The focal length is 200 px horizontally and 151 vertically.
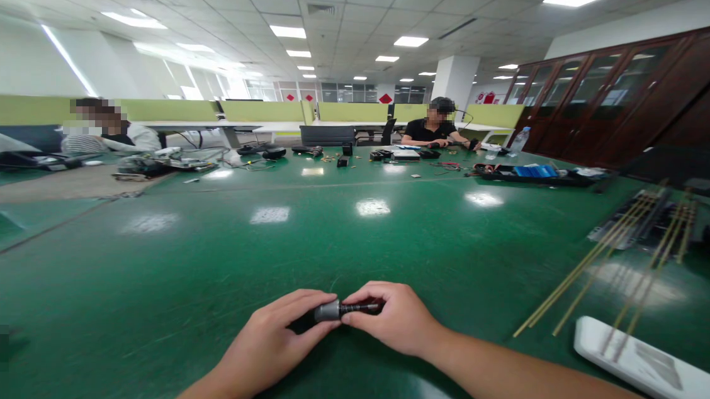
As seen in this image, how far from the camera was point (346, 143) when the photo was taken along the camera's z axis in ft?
3.866

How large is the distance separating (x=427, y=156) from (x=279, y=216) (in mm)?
939

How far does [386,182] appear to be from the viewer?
803mm

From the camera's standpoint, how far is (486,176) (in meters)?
0.835

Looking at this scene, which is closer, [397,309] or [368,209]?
[397,309]

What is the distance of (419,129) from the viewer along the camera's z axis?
163.8 cm

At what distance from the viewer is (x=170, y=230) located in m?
0.528

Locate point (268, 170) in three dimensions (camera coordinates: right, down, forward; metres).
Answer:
(-0.422, -0.191, 0.987)

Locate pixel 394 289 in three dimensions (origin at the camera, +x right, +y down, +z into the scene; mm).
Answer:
(56, 162, 271)

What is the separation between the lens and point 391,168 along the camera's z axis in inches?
38.31

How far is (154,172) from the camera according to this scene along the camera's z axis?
2.981 ft

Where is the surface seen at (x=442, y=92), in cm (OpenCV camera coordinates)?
(242.3, -394.8, 505.9)

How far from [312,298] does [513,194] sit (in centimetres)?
78.9

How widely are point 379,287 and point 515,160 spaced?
1416mm

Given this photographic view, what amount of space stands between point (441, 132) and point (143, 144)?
8.133 ft

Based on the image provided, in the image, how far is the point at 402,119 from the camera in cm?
351.2

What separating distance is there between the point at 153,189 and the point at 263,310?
2.865 ft

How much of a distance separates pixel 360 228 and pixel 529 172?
85.1cm

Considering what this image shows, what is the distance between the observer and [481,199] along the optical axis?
0.644 metres
